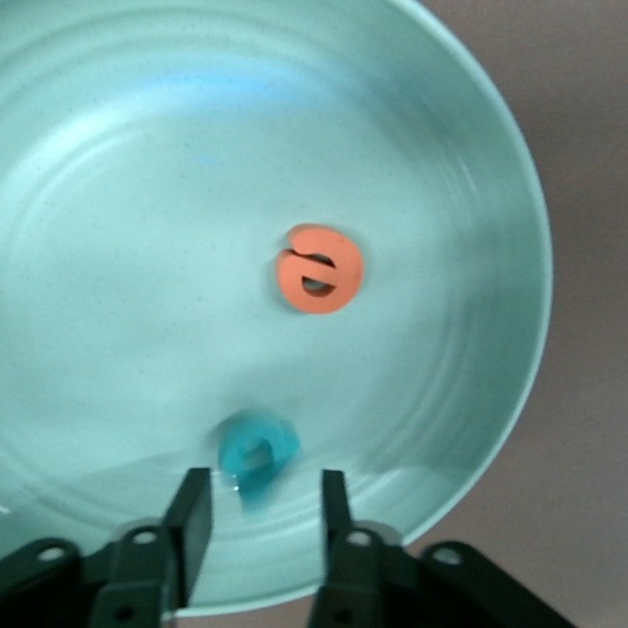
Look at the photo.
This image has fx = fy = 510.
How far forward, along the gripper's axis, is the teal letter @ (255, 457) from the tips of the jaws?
0.8 centimeters.

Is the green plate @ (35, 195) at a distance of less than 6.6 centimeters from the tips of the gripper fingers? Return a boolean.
False

